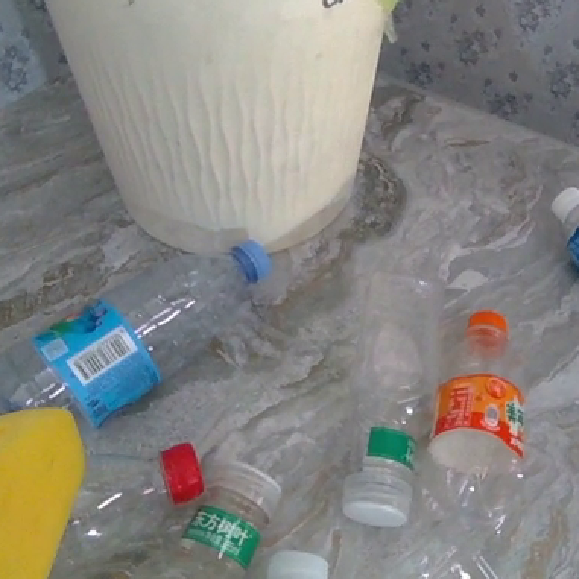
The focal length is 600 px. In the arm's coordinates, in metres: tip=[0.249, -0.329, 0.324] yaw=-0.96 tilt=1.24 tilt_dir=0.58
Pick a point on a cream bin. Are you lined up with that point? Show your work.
Cream bin: pixel (216, 82)
Where the gripper would land if lowered straight down: below the picture
Error right in the picture ~ -0.087 m
Error up in the picture ~ 0.271 m
Picture right, in the arm's axes = (cos(yaw), sin(yaw)) = (cos(-0.96), sin(-0.96)) = (0.574, -0.819)
Picture up, in the arm's axes = (-sin(yaw), cos(yaw)) = (0.819, 0.574)
Move = error right * picture right + error up * picture up = -0.087 * (0.574, -0.819) + 0.271 * (0.819, 0.574) = (0.172, 0.227) m
Target = tip + move = (0.249, -0.329) + (0.172, 0.227) = (0.421, -0.102) m
Length of the move = sqrt(0.172**2 + 0.227**2) = 0.285 m
Lined up (within 0.02 m)? 0.285 >= 0.02, so no
